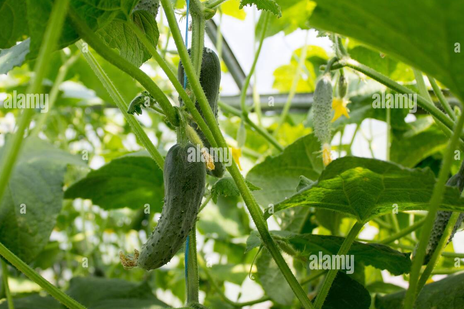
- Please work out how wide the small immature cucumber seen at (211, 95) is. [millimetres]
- I'd say 28 mm.
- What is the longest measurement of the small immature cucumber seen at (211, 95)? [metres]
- Approximately 0.096 m.
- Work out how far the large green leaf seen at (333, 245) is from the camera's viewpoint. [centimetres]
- 58.8 cm or so.
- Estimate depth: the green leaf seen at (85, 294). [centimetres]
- Depth: 77.8 cm.
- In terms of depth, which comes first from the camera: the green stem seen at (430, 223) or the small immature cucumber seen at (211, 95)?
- It looks like the green stem is nearer.
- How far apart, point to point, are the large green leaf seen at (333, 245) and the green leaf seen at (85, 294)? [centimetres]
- My estimate is 30.4 cm.
